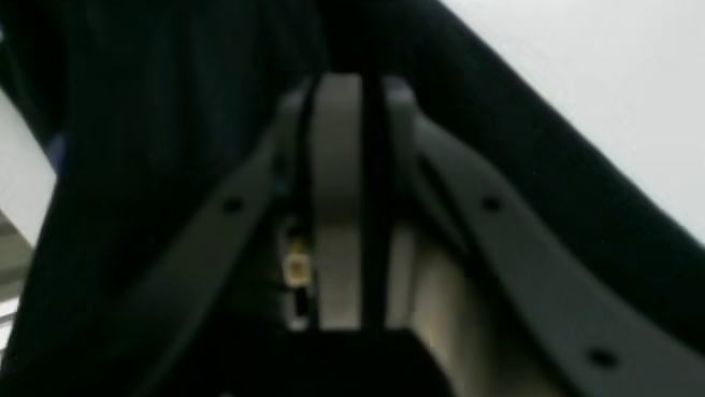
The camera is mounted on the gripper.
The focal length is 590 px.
how far is point [543, 167] from point [531, 368] in real life
Give it in millimetres.
Answer: 153
Work out which of point [543, 167] and point [411, 169] is closer to the camera.
Answer: point [411, 169]
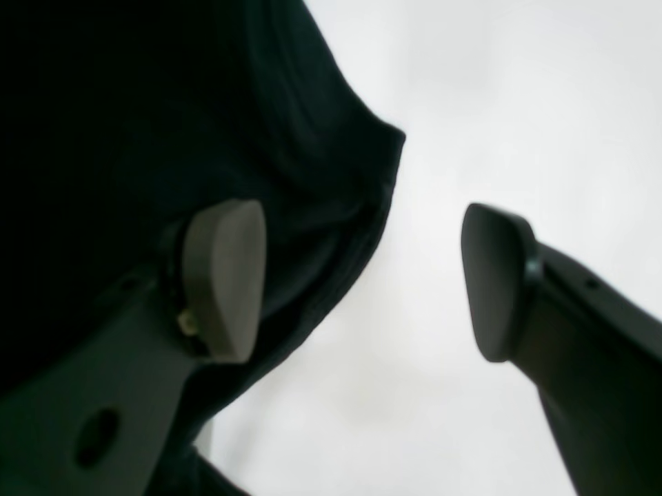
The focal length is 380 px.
how far is point [412, 211] from point [428, 263] in real life
Give it in millimetres.
Answer: 24
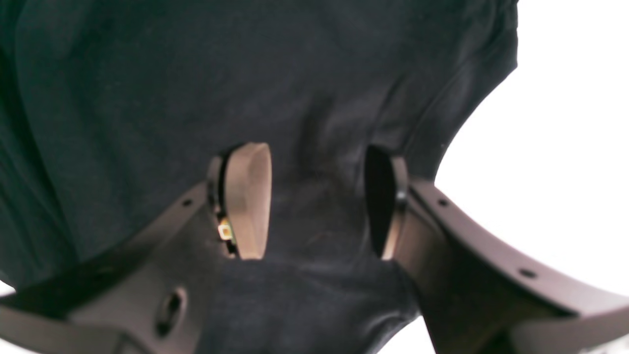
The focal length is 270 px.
how far is point [556, 31] from point [276, 313] in real life
Give it in millimetres.
Answer: 245
